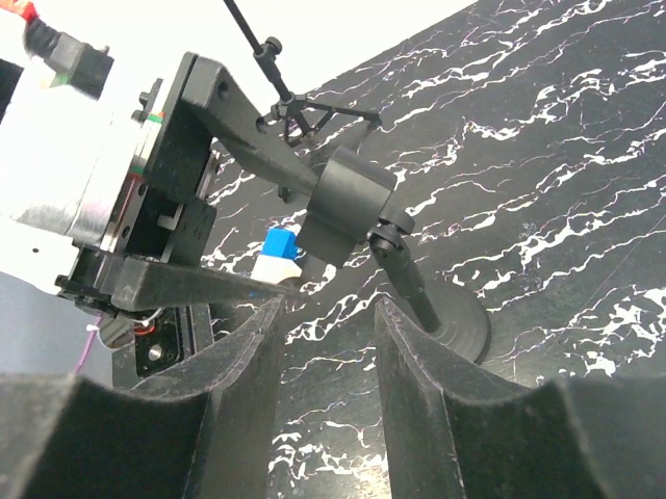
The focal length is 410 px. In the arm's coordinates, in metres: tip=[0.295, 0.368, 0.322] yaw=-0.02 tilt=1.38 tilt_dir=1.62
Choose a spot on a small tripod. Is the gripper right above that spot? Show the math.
Small tripod: at (287, 111)
Where the gripper would land: (432, 413)
Gap right in the picture ≈ -0.136 m
Gap up in the picture ≈ 0.364 m
Picture right, in the arm's axes = (cos(yaw), sin(yaw)) = (cos(-0.02), sin(-0.02)) = (1.000, -0.020)
Picture up, in the arm's axes = (-sin(yaw), cos(yaw)) = (0.020, 1.000)
Move = gap right × picture right + gap up × picture up = -0.136 × (1.000, -0.020) + 0.364 × (0.020, 1.000) = (-0.129, 0.367) m
Target = tip + move = (0.295, 0.368) + (-0.129, 0.367) = (0.166, 0.735) m
Length of the move = √((-0.129)² + 0.367²) = 0.389 m
Lined up (within 0.02 m)? 0.389 ≥ 0.02, so no
